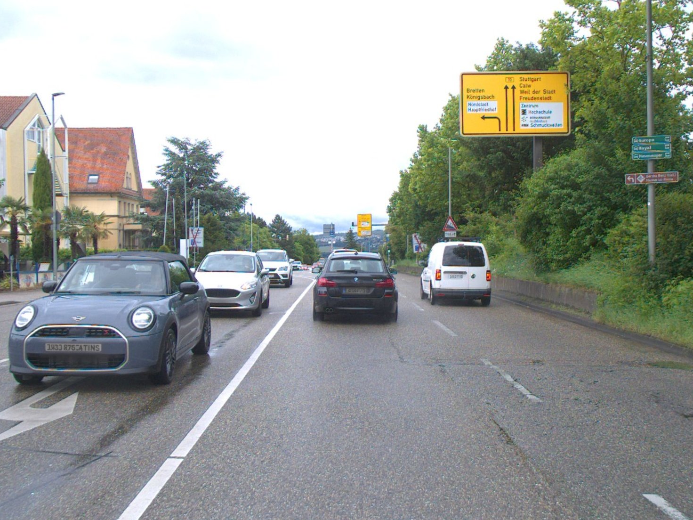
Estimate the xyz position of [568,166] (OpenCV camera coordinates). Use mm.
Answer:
(6068, -2432, 20533)

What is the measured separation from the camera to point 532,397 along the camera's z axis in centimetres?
789

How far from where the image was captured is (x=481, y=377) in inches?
356

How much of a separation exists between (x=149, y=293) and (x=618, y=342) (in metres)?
7.79

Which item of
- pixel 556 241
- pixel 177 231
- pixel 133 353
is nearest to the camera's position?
pixel 133 353

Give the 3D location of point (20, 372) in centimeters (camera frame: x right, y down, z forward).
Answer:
(-397, 130, 941)

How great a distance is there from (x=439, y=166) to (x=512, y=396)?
1760 inches

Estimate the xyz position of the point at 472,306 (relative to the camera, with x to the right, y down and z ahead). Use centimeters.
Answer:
(335, 118, 2013)

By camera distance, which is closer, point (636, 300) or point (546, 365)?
point (546, 365)

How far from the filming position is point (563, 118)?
80.6 feet

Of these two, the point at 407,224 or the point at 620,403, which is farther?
the point at 407,224

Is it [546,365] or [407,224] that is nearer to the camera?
[546,365]

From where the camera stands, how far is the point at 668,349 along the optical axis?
38.5 ft

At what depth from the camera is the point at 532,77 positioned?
24542mm

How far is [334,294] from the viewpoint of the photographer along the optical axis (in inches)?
602

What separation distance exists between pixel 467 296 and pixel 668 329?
9.41 meters

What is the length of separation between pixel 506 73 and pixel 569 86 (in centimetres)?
490

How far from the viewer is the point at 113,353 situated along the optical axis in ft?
27.2

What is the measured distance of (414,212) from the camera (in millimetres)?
59653

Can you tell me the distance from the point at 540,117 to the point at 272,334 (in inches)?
582

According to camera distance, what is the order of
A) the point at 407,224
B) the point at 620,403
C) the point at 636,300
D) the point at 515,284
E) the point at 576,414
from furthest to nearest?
the point at 407,224
the point at 515,284
the point at 636,300
the point at 620,403
the point at 576,414

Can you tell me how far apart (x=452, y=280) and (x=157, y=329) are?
1370 centimetres

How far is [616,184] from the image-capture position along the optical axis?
1979 cm
